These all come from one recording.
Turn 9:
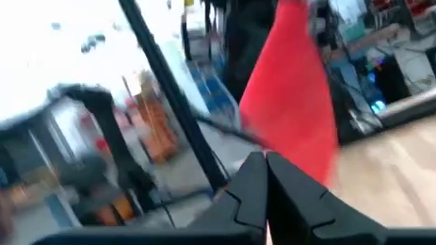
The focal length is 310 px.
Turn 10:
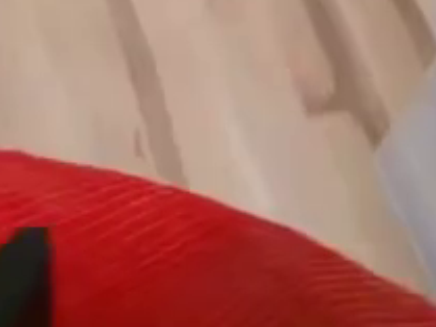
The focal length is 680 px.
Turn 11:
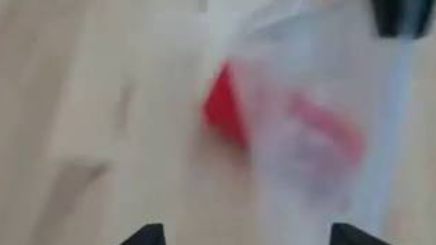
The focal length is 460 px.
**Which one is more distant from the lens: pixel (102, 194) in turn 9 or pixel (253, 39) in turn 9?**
Pixel (102, 194) in turn 9.

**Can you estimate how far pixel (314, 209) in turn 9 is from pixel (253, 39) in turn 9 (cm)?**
About 28.8 centimeters.

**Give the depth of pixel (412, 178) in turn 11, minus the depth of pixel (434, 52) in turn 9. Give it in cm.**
-181.7 centimeters.

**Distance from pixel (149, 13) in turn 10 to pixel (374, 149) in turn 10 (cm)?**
About 14.8 centimeters.

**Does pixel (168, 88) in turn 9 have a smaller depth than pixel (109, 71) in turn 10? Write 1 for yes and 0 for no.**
0

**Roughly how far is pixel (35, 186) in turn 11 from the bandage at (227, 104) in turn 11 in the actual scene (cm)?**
About 12.9 centimeters.

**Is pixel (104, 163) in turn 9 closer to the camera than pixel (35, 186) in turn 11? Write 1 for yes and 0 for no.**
0

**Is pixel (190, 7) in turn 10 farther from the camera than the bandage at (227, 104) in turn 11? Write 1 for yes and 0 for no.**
1

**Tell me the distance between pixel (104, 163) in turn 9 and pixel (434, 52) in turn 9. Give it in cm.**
About 270.6 centimeters.

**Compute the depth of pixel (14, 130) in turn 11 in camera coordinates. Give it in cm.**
About 28.4 centimeters.

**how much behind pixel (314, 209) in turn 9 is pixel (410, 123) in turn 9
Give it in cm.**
About 58.4 centimeters.

